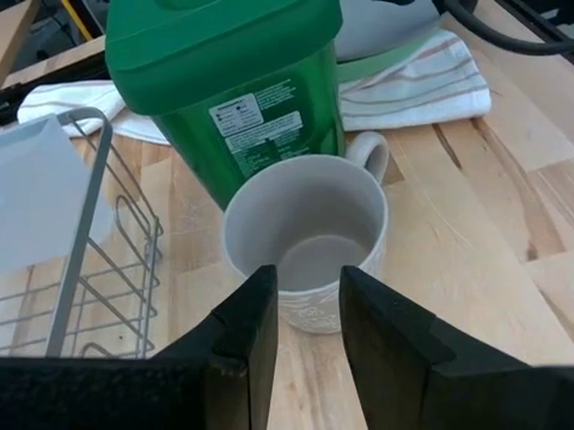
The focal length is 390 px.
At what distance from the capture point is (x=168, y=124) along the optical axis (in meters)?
0.222

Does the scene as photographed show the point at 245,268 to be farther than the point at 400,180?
No

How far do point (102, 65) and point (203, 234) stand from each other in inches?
16.77

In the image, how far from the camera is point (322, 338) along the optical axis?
28.5 centimetres

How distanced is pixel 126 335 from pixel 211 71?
240 millimetres

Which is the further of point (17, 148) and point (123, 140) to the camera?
point (123, 140)

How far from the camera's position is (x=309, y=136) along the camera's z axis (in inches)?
10.57

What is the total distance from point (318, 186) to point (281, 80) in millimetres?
84

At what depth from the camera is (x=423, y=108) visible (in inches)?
14.74

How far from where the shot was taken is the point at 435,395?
0.182 ft

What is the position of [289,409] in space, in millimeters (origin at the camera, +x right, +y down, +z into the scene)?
(2, 133, 262)

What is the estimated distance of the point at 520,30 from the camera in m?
0.421

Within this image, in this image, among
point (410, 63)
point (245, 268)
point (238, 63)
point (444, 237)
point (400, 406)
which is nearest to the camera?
point (400, 406)

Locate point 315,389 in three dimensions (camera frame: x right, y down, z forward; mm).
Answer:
(19, 120, 266)

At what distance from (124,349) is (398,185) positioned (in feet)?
0.902

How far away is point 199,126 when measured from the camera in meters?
0.225

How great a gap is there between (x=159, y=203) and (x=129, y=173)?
0.251 ft

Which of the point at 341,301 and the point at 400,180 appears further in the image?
the point at 400,180

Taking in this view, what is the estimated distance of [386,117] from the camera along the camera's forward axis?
0.384 metres

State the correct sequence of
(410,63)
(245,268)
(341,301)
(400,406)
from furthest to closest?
(410,63) → (245,268) → (341,301) → (400,406)

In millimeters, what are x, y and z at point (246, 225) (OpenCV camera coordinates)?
(-29, 7, 272)

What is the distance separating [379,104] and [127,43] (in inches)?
10.41

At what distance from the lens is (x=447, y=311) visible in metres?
0.275
